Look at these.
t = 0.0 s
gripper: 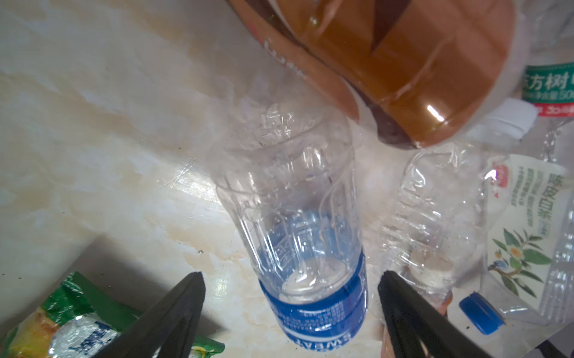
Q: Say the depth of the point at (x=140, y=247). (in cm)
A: 13.6 cm
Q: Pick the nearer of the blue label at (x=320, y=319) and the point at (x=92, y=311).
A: the blue label at (x=320, y=319)
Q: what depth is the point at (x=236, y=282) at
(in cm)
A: 16.6 cm
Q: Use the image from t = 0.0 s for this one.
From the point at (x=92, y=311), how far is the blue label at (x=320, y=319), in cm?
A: 14.3 cm
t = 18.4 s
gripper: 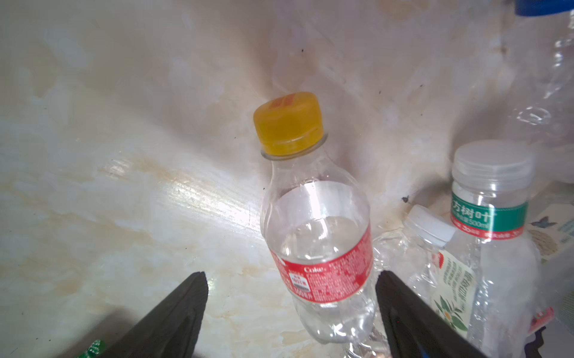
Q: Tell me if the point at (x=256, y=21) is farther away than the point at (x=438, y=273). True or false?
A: false
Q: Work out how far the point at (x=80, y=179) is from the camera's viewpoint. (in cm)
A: 11.3 cm
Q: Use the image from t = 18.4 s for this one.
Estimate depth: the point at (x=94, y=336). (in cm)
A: 16.6 cm
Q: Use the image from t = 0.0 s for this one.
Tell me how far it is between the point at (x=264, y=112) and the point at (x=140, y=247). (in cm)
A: 12.0 cm
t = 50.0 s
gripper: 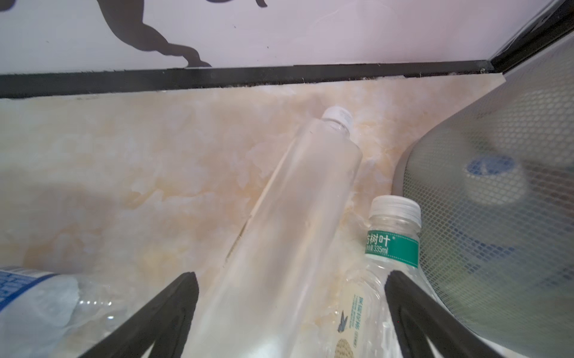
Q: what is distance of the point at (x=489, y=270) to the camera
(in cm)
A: 14.5 cm
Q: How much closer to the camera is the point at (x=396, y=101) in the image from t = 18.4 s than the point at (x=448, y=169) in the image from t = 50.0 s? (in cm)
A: 4.2 cm
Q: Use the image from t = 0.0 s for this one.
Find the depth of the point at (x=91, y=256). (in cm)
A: 13.1 cm
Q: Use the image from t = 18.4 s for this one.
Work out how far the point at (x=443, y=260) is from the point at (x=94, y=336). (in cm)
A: 30.8 cm
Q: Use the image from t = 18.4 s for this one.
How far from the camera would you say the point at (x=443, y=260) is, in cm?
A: 18.4 cm
